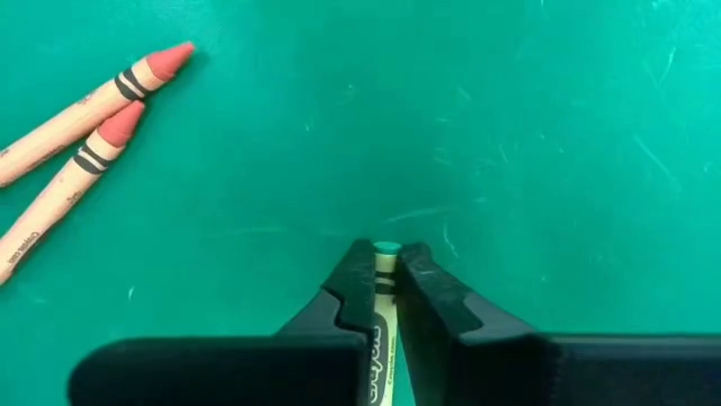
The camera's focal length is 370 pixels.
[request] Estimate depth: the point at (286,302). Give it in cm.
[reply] I'd say 10.2 centimetres.
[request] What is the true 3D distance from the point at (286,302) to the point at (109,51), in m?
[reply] Best guess: 0.085 metres.
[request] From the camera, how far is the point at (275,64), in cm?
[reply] Estimated at 9.6 centimetres.
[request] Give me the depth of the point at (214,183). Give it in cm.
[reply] 10.1 centimetres or so.
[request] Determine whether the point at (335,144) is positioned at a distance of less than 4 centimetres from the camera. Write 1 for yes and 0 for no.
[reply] 0
